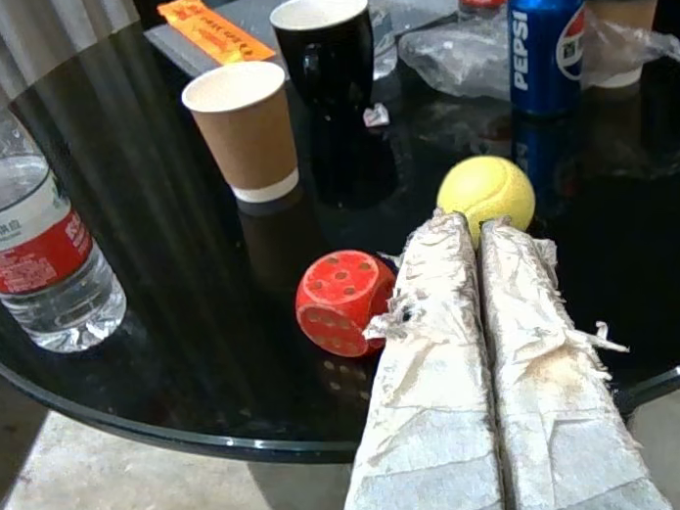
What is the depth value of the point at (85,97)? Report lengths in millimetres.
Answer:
Approximately 792 mm.
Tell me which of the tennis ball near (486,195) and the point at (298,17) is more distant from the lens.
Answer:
That would be the point at (298,17).
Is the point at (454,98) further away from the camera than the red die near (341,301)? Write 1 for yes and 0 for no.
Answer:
1
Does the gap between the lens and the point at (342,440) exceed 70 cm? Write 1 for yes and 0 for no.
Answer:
0
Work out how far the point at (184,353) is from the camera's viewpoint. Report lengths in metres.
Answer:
Roughly 0.43 m from the viewpoint.
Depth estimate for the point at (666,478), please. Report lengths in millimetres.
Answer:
Maybe 708 mm.
